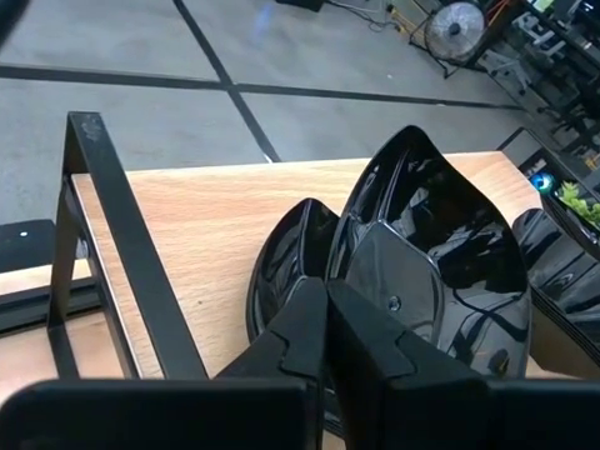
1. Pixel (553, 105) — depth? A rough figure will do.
From the lens, pixel (553, 105) is about 400 cm away.
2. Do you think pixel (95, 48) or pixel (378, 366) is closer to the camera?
In the depth comparison of pixel (95, 48) and pixel (378, 366), the closer one is pixel (378, 366).
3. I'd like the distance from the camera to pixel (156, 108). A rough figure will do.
The scene depth at pixel (156, 108) is 170 cm.
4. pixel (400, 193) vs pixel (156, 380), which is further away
Of the two, pixel (400, 193) and pixel (156, 380), the farther is pixel (400, 193).
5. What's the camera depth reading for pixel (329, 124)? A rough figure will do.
From where the picture was taken, pixel (329, 124) is about 229 cm away.
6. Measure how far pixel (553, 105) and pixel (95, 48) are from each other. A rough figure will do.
Pixel (553, 105) and pixel (95, 48) are 407 cm apart.
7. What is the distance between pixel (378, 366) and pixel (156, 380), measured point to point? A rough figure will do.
The distance of pixel (378, 366) from pixel (156, 380) is about 4 cm.
